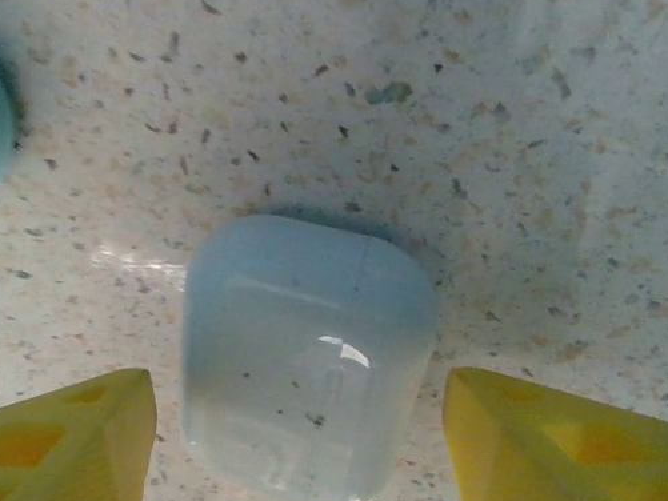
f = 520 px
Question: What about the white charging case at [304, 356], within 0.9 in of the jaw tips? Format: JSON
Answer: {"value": true}

